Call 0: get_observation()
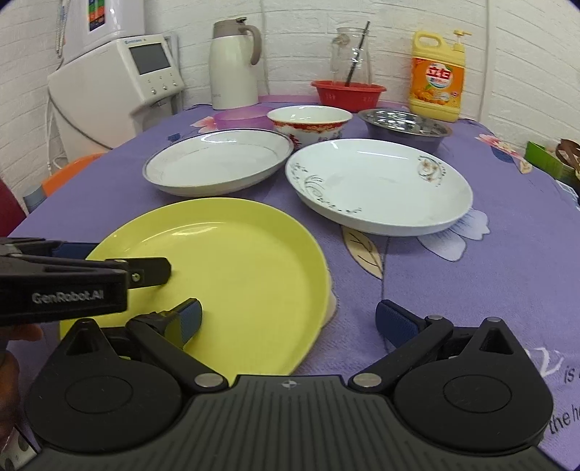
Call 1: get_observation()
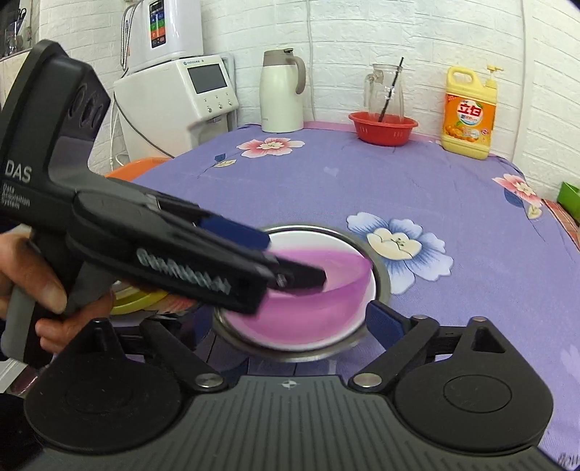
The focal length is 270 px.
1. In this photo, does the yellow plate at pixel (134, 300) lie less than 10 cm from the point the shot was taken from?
no
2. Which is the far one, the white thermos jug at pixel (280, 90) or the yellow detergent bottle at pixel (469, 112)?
white thermos jug
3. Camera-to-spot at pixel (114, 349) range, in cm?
6.0
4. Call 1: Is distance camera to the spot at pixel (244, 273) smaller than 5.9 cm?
no
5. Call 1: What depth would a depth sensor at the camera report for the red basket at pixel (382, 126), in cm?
57.0
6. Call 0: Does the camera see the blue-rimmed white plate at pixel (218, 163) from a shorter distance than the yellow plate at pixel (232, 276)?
no
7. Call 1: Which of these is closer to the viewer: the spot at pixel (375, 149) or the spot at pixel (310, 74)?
spot at pixel (375, 149)
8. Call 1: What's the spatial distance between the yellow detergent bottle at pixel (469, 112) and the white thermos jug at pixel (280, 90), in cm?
51.0
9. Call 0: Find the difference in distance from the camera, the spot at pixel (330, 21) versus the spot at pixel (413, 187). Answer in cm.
29.9
